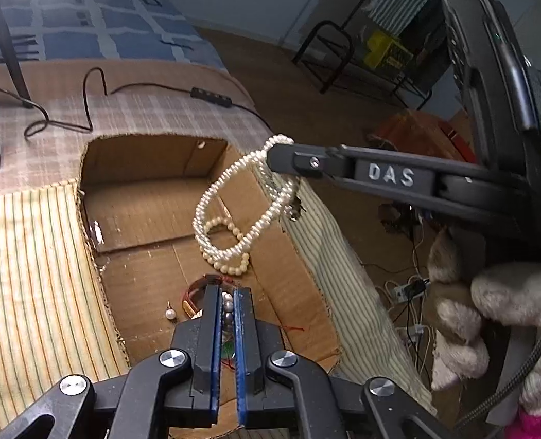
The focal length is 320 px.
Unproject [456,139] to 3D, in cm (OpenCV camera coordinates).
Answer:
(111.6, -46.1, 160.7)

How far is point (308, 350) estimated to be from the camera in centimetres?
29.0

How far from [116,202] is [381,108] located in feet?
7.838

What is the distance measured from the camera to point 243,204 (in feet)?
1.127

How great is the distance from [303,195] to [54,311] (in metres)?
0.353

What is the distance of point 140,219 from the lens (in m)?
0.295

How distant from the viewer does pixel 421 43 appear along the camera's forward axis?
6.163 feet

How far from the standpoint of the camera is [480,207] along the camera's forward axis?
9.3 cm

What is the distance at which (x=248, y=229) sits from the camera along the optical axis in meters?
0.340

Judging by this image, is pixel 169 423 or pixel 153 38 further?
pixel 153 38

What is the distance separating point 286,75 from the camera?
1679 mm

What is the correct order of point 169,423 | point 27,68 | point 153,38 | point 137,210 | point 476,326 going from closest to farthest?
point 169,423
point 476,326
point 137,210
point 27,68
point 153,38

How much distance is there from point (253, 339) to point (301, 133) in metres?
1.329

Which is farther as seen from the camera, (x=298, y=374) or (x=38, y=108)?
(x=38, y=108)

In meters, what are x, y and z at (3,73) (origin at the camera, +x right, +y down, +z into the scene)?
(-0.373, -0.215, 0.298)

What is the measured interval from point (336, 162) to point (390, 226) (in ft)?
3.962

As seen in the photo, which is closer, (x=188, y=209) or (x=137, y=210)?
(x=137, y=210)

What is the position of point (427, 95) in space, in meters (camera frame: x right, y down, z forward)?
(1.561, -1.170, 2.652)

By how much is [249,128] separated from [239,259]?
25.4cm

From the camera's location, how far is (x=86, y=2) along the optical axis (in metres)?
0.561

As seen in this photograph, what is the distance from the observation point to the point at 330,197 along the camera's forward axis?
1152 mm

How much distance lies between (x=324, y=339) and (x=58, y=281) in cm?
24.1

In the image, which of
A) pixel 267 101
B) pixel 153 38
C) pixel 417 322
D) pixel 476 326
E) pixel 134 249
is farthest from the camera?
pixel 267 101
